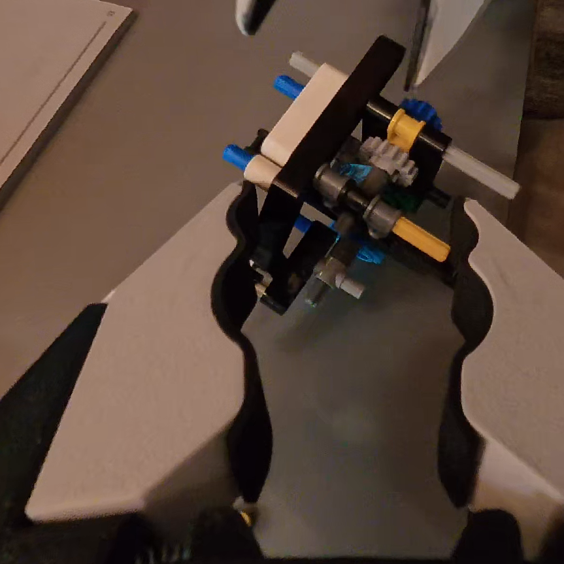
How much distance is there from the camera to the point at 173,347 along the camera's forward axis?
0.291ft

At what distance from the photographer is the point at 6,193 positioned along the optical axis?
223 mm

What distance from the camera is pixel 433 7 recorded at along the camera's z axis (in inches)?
4.97

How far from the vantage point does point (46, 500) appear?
0.070m

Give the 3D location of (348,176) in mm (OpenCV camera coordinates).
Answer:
(18, -29, 136)

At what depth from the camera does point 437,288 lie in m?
0.183

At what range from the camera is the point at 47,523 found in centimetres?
6.8

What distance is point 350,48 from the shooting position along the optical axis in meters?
0.239

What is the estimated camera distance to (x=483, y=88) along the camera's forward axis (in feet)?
0.718

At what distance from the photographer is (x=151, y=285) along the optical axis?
10.2 cm

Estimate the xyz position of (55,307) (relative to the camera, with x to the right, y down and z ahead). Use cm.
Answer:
(-7.6, 0.7, 19.9)
